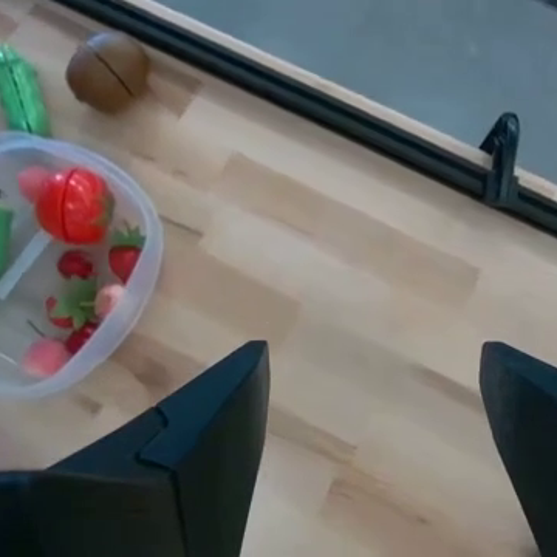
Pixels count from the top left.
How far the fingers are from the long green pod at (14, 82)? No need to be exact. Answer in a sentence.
The straight-line distance between the gripper tips and the long green pod at (14, 82) is 0.43m.
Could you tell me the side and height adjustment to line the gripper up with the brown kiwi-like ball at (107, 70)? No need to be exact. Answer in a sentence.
Centering the claw on the brown kiwi-like ball at (107, 70) means moving it 0.19m left and 0.07m up.
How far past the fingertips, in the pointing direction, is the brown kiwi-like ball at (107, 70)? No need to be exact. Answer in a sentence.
Moving straight along its axis, the tool tip reaches the level of the brown kiwi-like ball at (107, 70) after 0.32m.
